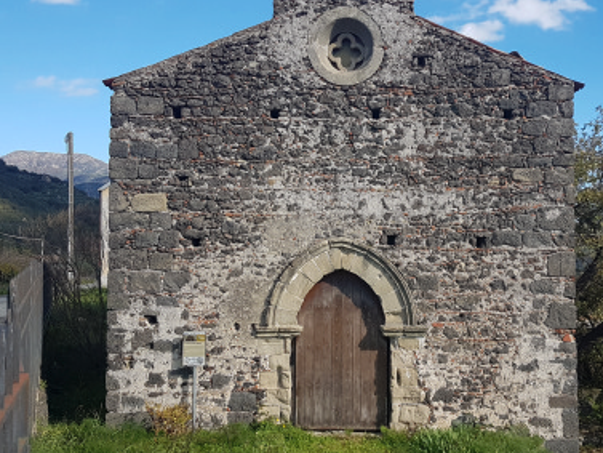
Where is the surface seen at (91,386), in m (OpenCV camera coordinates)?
(-3.40, 2.61, 11.53)

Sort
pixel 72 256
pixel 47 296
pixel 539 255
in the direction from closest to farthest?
pixel 539 255
pixel 47 296
pixel 72 256

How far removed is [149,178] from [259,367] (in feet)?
9.86

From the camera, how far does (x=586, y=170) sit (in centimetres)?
1291

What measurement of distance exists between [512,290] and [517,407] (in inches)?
61.5

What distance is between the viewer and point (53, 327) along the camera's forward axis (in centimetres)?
1381

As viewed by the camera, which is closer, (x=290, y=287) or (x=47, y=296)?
(x=290, y=287)

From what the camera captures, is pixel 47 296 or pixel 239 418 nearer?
pixel 239 418

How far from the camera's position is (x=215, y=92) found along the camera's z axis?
9699 mm

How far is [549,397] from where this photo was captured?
895 centimetres

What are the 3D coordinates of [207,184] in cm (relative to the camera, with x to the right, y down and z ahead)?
(-129, -57, 964)

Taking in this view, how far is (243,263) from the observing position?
31.2 feet

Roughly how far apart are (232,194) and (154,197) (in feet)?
3.53

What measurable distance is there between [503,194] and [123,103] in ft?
17.6

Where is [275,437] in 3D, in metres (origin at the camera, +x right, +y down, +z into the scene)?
(-0.32, 2.69, 8.81)

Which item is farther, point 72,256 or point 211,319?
point 72,256

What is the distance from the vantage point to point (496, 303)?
9.11 metres

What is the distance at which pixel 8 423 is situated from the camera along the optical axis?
3108mm

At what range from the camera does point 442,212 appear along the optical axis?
30.4 feet

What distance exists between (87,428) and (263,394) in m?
2.32

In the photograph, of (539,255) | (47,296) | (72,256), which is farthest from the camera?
(72,256)

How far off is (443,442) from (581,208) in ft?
18.9

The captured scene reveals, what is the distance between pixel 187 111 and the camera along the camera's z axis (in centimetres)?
973
